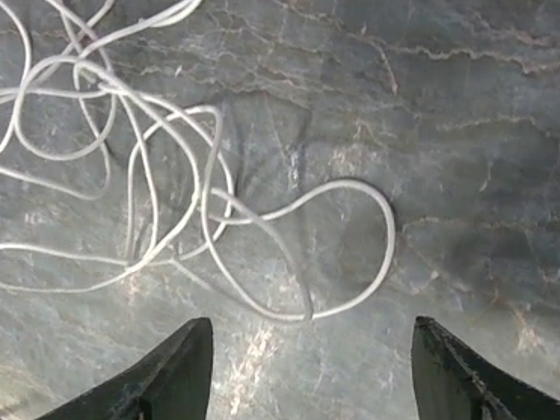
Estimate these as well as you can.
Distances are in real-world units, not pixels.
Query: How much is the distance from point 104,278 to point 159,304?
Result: around 1.1 inches
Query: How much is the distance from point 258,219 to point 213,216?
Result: around 0.7 inches
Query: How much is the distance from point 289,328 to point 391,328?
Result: around 1.5 inches
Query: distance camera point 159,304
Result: around 8.7 inches
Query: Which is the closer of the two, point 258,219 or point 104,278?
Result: point 258,219
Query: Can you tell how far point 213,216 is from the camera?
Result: around 7.5 inches
